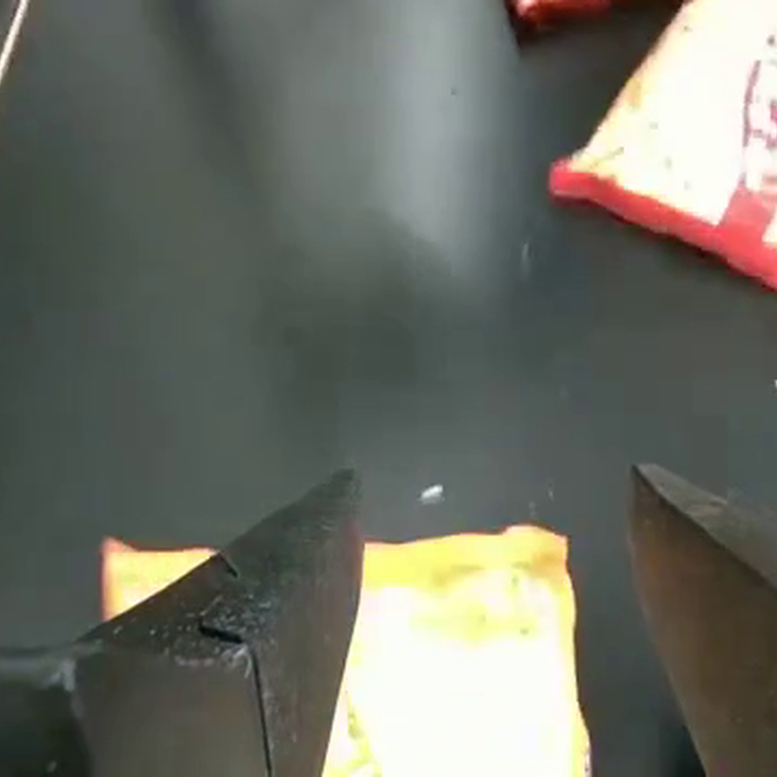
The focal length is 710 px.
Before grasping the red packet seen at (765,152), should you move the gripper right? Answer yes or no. Yes
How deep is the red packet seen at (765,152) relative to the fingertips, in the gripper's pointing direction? 15.6cm
